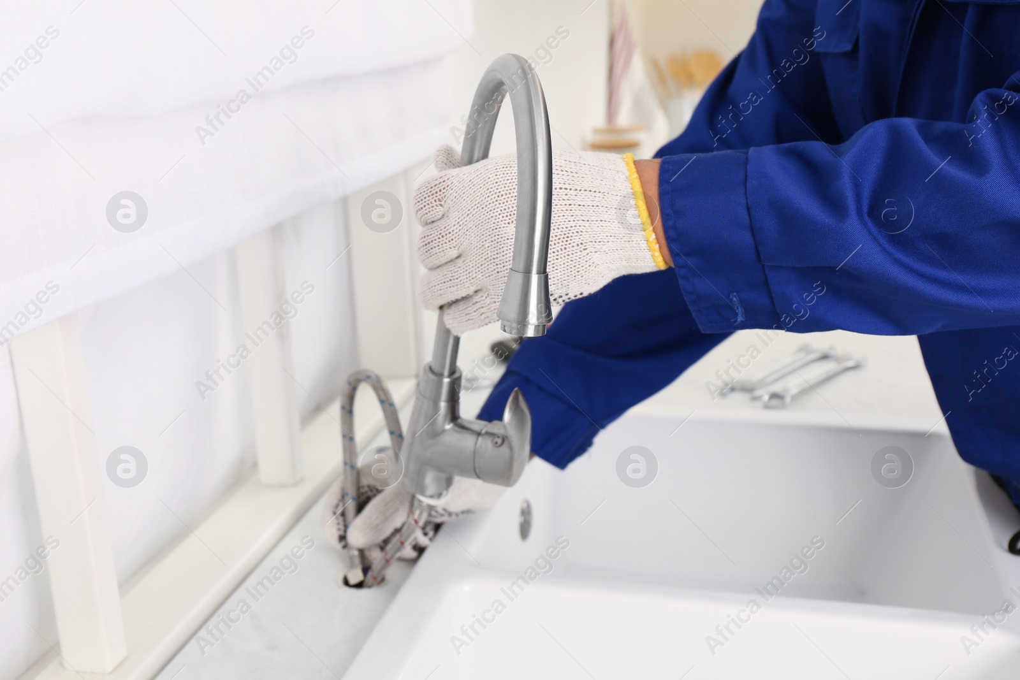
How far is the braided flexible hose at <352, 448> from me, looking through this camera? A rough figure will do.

about 1.17 m

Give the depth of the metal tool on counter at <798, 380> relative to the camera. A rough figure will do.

about 1.57 m

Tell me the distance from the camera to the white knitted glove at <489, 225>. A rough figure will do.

about 0.95 m

